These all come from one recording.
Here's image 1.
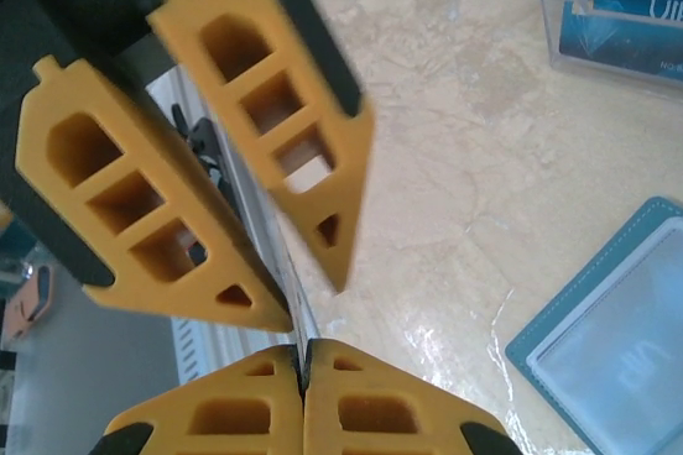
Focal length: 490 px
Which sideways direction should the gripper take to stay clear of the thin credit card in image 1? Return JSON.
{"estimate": "left"}

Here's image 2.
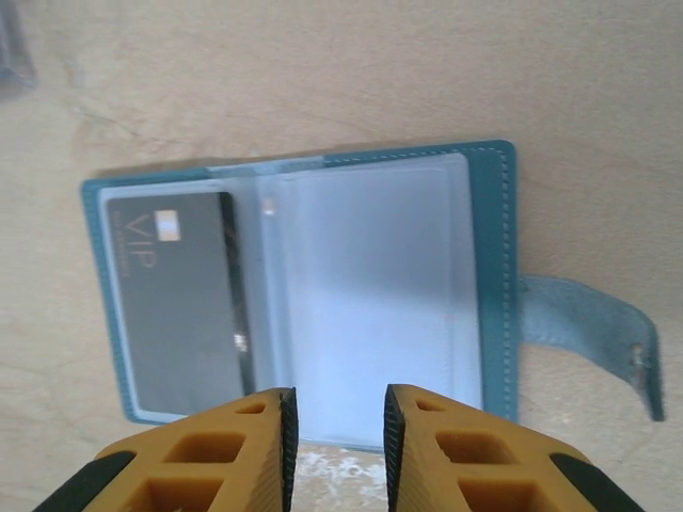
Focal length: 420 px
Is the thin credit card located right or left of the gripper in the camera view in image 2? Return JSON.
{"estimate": "left"}

